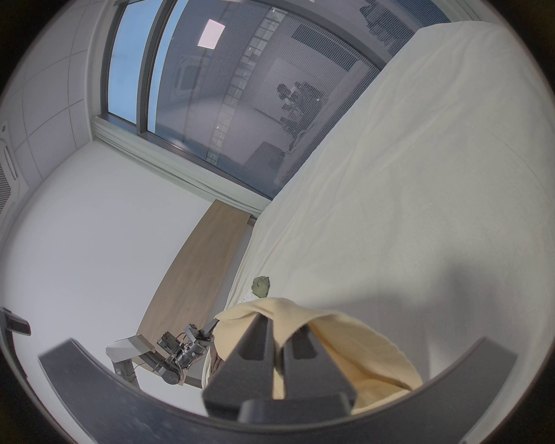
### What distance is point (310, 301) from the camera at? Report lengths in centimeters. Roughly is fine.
29 cm

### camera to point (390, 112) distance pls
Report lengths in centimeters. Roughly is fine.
30 cm

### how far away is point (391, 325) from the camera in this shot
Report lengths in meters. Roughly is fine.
0.13 m

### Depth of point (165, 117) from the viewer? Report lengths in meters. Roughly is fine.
1.01 m

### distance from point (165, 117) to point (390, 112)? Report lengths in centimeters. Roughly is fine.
168 cm

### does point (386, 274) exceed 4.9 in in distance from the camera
yes

